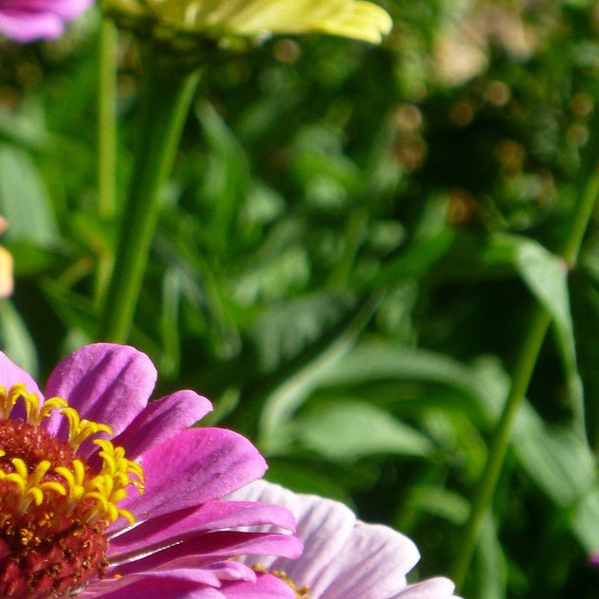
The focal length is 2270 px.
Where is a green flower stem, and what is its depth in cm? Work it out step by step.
Pixel: (148, 180)
Edge pixels: (112, 338), (174, 58)
Size in the image = √((174 − 112)² + (338 − 58)²) = 287 px
Actual size ≈ 4.5 cm
Distance from the camera = focal length × actual size ÷ size in the image = 2270 × 4.5 ÷ 287 = 35.6 cm
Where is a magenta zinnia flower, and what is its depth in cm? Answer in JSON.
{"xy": [0, 489], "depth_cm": 26.6}
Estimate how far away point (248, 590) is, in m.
0.257
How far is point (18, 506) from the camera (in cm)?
26.4
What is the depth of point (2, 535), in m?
0.264
